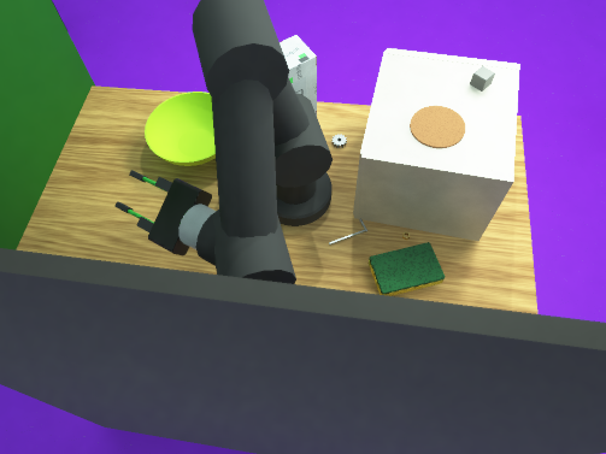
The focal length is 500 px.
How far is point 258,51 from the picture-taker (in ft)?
1.989

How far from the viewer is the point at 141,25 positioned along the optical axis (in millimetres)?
2393

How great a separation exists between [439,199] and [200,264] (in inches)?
17.51

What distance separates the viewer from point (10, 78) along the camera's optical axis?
897 mm

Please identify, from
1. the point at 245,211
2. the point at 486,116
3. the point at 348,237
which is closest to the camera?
the point at 245,211

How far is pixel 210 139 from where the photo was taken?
107.9cm

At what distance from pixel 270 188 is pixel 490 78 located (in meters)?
0.445

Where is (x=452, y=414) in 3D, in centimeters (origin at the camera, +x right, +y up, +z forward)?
(17.2, -21.6, 57.8)

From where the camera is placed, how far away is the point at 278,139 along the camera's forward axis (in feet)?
2.561

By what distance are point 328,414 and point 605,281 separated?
135.7cm

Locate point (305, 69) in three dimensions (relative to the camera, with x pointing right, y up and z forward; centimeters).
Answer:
(0.4, 28.6, 91.3)

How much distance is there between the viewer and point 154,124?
105.6cm

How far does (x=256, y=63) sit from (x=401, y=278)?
1.490ft

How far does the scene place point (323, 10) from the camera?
240.1 cm

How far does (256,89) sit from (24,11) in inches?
22.95

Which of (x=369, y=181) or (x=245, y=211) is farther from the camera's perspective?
(x=369, y=181)

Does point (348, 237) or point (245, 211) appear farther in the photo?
point (348, 237)

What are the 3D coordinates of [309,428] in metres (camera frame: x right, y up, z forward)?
(0.010, -0.341, 0.837)

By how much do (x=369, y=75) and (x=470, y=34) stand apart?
1.684 ft

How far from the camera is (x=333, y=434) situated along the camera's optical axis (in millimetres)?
854

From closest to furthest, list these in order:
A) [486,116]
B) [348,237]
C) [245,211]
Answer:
1. [245,211]
2. [486,116]
3. [348,237]

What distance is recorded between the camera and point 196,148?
3.498 ft
